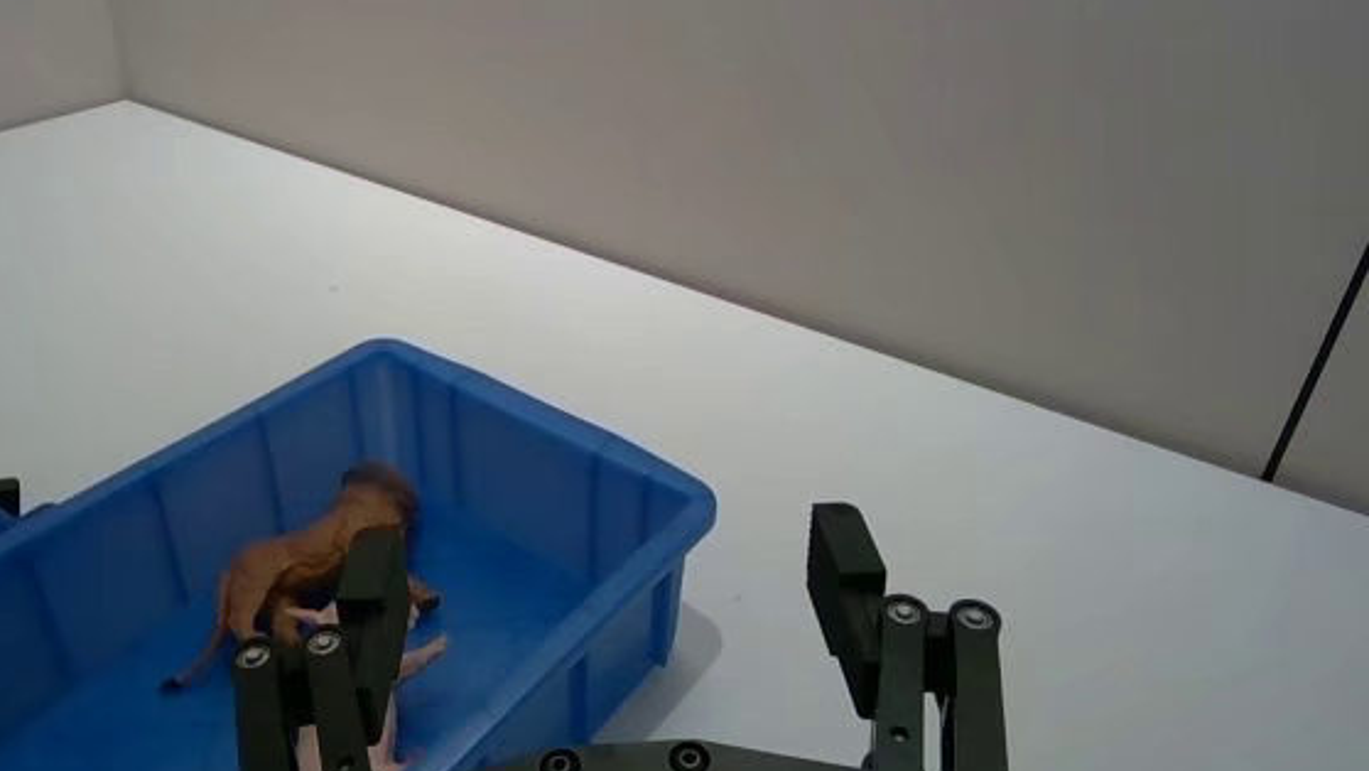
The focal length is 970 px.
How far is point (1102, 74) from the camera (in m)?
0.444
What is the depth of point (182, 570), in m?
0.372
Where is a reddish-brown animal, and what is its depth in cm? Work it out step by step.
Position in the image: (271, 575)
Edge pixels: (180, 688), (392, 470)
Apparent size = √((392 - 180)² + (688 - 470)²) = 304 px
Actual size ≈ 11.2 cm
Depth = focal length · actual size / apparent size = 970 · 11.2 / 304 = 35.7 cm
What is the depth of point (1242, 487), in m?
0.457
